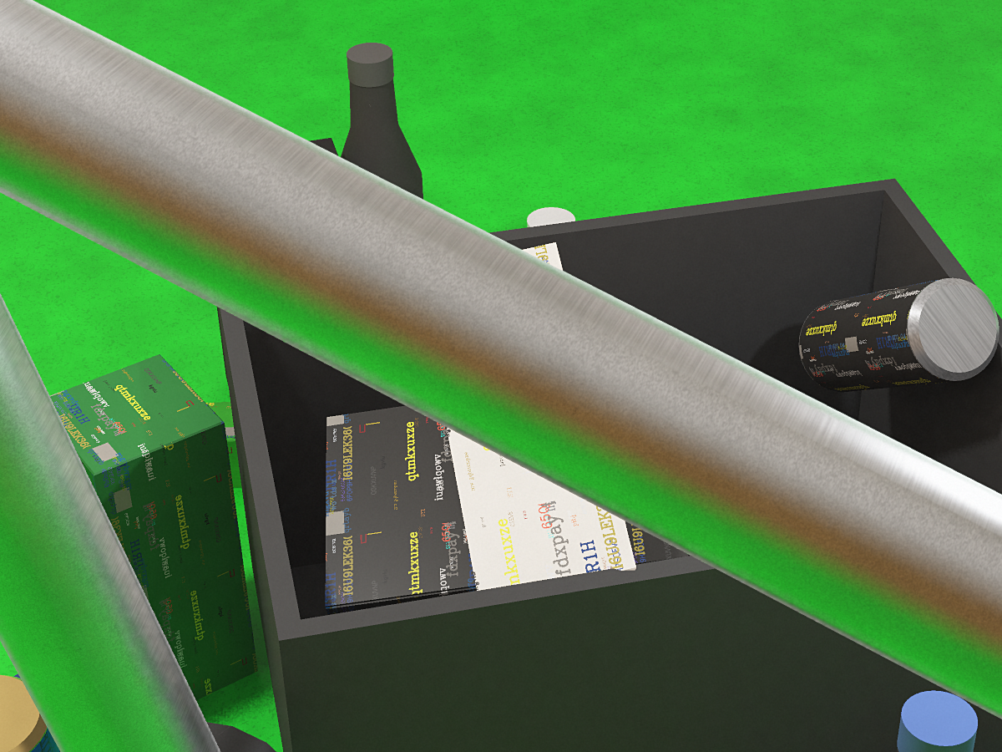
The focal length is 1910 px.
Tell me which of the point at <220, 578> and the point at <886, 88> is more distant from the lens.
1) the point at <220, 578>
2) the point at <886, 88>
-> 2
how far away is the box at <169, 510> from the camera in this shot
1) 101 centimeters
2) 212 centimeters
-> 1
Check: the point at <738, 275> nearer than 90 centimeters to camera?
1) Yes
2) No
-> 2
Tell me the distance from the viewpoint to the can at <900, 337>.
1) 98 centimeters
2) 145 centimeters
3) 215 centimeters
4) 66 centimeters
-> 1
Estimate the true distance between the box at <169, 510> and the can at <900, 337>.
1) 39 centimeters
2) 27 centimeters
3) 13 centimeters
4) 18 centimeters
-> 1
